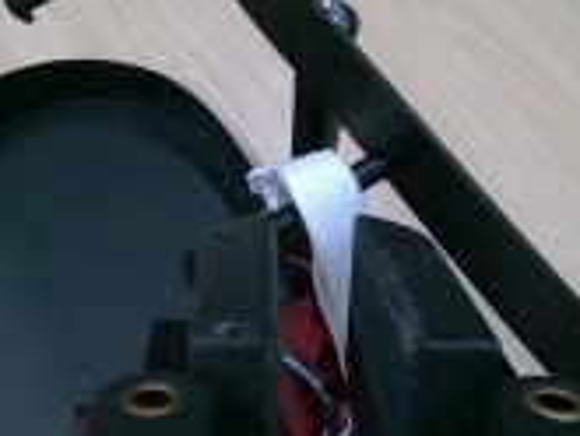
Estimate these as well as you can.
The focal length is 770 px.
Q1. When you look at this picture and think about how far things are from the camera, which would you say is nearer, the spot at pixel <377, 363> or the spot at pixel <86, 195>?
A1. The spot at pixel <377, 363>

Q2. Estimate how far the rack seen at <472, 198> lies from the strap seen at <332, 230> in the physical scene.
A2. 2.6 cm

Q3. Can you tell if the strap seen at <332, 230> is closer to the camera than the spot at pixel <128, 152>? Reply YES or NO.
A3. YES

